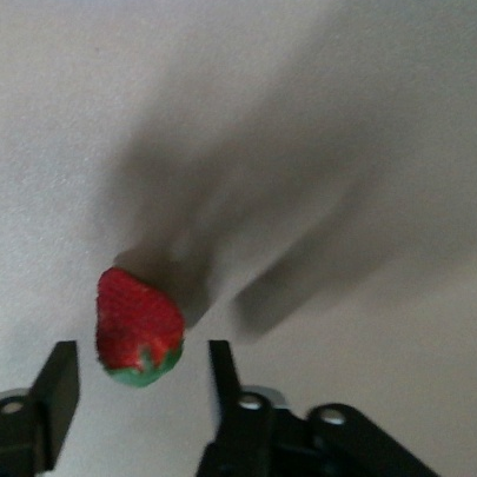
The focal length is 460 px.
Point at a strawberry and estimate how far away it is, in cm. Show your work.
Pixel: (139, 320)
Opposite edges: (140, 282), (140, 385)
Apparent span = 385 - 282 = 103 px
Real span ≈ 3.4 cm
Distance = focal length * real span / apparent span = 460 * 3.4 / 103 = 15.2 cm
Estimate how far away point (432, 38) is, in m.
0.123
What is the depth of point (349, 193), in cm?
14.5
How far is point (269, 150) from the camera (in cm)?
14.3
